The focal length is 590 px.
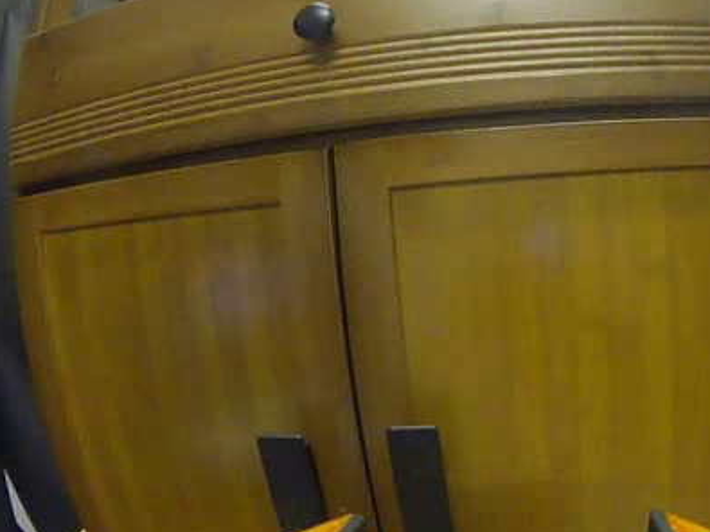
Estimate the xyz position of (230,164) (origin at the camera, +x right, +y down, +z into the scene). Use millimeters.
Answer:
(-81, -72, 357)

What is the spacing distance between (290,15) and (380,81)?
0.288 feet

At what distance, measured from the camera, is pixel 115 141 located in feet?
1.244

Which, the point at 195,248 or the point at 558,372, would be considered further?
the point at 195,248

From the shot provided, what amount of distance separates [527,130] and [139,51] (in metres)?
0.285

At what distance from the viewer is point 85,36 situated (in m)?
0.392

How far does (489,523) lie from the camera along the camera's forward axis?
328mm

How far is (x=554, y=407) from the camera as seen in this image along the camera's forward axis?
1.020ft

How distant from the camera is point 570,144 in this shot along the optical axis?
301 mm

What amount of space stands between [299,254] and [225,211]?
5.9 cm

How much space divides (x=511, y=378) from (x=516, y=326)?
0.035 metres

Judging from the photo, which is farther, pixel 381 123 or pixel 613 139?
pixel 381 123

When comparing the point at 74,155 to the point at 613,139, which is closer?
the point at 613,139

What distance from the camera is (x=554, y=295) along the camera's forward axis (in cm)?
30.7

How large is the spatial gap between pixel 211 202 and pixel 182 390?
0.469 feet

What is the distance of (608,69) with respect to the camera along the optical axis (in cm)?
29.8

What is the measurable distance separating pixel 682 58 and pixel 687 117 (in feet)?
0.141

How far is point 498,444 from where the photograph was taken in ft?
1.055

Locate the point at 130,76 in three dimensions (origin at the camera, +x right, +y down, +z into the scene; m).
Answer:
(-0.171, -0.152, 0.378)

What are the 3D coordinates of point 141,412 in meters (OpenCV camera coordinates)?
(-0.161, 0.116, 0.390)

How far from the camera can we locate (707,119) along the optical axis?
0.909 ft
